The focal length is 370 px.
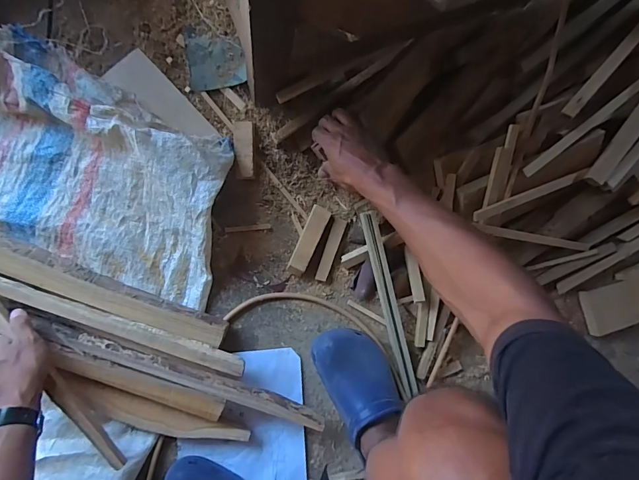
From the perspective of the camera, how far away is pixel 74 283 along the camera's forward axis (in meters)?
0.554

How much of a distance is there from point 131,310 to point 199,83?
37.7 cm

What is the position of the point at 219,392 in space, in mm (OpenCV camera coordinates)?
(-150, 227, 553)

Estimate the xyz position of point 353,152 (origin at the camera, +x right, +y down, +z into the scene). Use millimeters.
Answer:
(46, -117, 502)

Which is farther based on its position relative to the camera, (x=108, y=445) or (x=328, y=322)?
(x=328, y=322)

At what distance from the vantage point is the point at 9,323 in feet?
1.624

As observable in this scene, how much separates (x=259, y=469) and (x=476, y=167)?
604 millimetres

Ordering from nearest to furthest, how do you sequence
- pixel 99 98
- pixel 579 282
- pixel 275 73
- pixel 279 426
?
pixel 275 73
pixel 99 98
pixel 279 426
pixel 579 282

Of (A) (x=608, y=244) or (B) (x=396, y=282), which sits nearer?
(B) (x=396, y=282)

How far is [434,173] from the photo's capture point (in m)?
0.625

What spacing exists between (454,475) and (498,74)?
63.6 centimetres

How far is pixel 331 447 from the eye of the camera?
63.0cm

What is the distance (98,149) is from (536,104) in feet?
2.219

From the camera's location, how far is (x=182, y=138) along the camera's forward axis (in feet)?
1.716

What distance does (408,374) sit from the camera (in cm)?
62.7

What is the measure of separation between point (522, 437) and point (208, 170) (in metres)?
0.479

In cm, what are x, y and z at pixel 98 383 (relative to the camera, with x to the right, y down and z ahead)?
(-32.7, 21.2, 54.3)

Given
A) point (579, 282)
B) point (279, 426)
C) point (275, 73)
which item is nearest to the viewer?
point (275, 73)

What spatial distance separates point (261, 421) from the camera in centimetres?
61.7

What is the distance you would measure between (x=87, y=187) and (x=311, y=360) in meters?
0.457

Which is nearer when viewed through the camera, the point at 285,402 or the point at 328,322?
the point at 285,402

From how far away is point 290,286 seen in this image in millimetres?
637

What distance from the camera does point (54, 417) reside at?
22.17 inches
